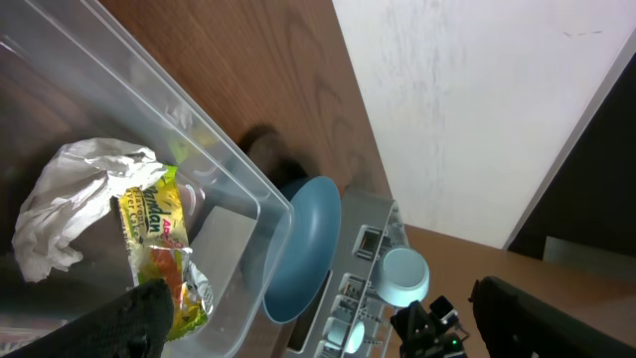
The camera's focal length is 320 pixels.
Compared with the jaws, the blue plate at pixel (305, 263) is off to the left.
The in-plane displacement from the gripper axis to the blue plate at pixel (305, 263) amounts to 0.023 meters to the left and 0.272 meters down.
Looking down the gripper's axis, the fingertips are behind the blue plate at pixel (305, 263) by 0.331 meters.
